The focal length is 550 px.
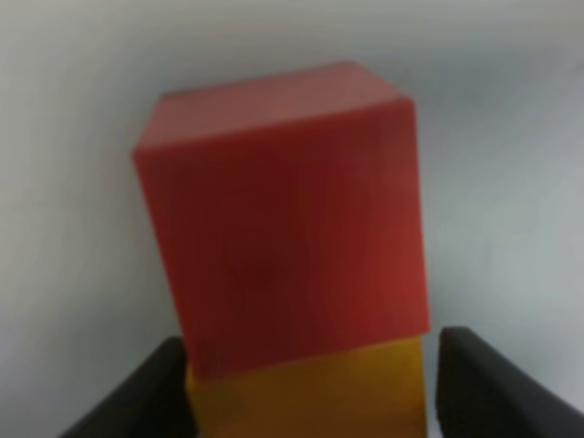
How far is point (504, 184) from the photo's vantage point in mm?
129

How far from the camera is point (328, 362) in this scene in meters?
0.103

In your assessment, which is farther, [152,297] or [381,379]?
[152,297]

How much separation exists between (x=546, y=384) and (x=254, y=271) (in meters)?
0.051

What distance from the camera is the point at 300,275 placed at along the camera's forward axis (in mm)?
91

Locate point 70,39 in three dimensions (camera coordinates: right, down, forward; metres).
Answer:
(-0.040, -0.033, 0.102)

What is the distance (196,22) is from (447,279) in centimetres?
8.4

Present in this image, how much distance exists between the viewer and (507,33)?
114 mm

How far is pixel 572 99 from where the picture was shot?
0.123 meters

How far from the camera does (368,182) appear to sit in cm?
8.6

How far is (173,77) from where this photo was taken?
107 mm

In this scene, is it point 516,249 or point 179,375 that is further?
point 516,249

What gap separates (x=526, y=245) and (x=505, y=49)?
0.160 ft

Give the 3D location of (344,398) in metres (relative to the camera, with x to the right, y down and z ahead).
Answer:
(0.010, 0.034, 0.107)

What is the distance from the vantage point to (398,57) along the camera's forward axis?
112 millimetres

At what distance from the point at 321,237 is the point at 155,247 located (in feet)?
0.159

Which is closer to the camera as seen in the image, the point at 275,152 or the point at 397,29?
the point at 275,152
